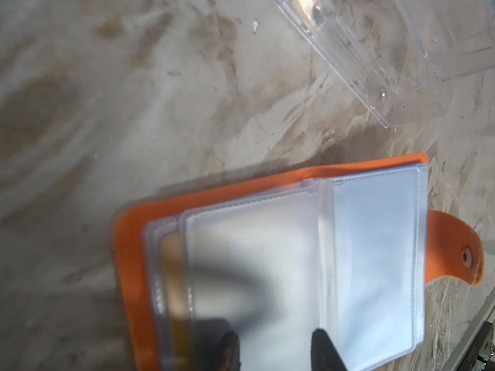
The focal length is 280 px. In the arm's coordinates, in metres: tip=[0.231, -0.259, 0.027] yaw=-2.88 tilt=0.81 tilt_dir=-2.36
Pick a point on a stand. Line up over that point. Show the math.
Stand: at (357, 31)
Going straight down, the gripper lands at: (252, 338)
Offset right in the picture ≈ 0.072 m
Offset up in the picture ≈ 0.119 m
Picture right, in the arm's axes = (cos(yaw), sin(yaw)) = (cos(-2.88), sin(-2.88)) = (-0.966, -0.259)
Picture up, in the arm's axes = (-sin(yaw), cos(yaw)) = (0.259, -0.966)
Move = offset right × picture right + offset up × picture up = 0.072 × (-0.966, -0.259) + 0.119 × (0.259, -0.966) = (-0.039, -0.134) m
New position = tip + move = (0.231, -0.259) + (-0.039, -0.134) = (0.192, -0.393) m
Length of the move = √((-0.039)² + (-0.134)²) = 0.140 m
Lined up before moving (within 0.02 m)? 0.140 ≥ 0.02, so no
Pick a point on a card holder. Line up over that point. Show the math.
Card holder: at (133, 237)
Going straight down, the gripper lands at: (252, 338)
Offset right in the picture ≈ -0.035 m
Offset up in the picture ≈ 0.039 m
Picture right, in the arm's axes = (cos(yaw), sin(yaw)) = (cos(-2.88), sin(-2.88)) = (-0.966, -0.259)
Picture up, in the arm's axes = (-sin(yaw), cos(yaw)) = (0.259, -0.966)
Move = offset right × picture right + offset up × picture up = -0.035 × (-0.966, -0.259) + 0.039 × (0.259, -0.966) = (0.044, -0.029) m
New position = tip + move = (0.231, -0.259) + (0.044, -0.029) = (0.275, -0.288) m
Length of the move = √(0.044² + (-0.029)²) = 0.053 m
Lined up before moving (within 0.02 m)? 0.053 ≥ 0.02, so no
